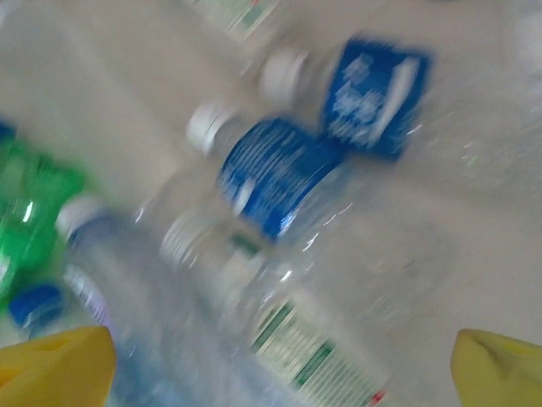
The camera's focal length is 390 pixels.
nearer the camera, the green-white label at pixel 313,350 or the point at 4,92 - The green-white label at pixel 313,350
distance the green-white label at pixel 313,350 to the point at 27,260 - 200 mm
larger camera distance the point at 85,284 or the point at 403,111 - The point at 85,284
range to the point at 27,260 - 258 mm
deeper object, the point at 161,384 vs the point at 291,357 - The point at 161,384
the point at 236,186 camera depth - 201 mm
